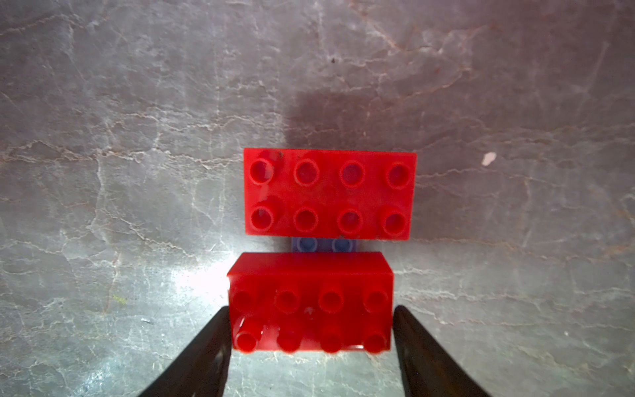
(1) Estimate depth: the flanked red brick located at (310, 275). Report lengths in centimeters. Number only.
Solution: 8.7
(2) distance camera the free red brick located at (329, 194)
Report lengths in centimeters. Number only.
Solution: 8.1
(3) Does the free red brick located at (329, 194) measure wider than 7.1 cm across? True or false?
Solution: False.
